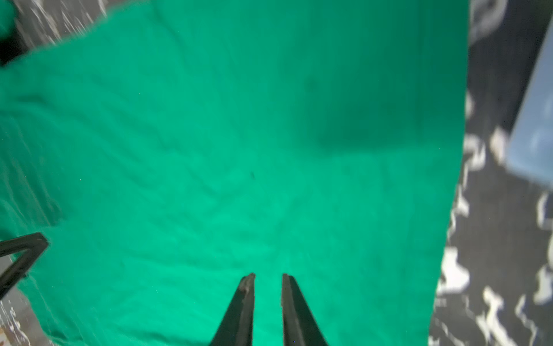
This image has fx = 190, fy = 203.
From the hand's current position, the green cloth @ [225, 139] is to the left.
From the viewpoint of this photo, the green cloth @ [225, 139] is 6 inches away.
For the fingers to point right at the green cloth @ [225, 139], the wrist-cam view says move up.
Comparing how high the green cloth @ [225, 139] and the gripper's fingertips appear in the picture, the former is higher.
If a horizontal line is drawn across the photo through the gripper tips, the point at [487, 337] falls below it.
